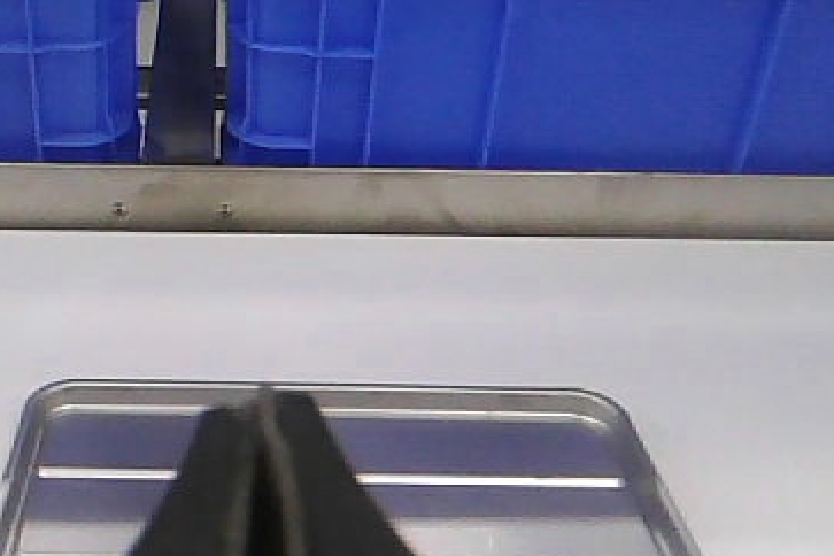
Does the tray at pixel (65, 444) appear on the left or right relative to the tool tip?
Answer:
left
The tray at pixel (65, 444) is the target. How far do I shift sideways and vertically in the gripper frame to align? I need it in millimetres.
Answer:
left: 69 mm, down: 174 mm
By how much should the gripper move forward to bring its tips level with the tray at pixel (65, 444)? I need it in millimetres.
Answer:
267 mm
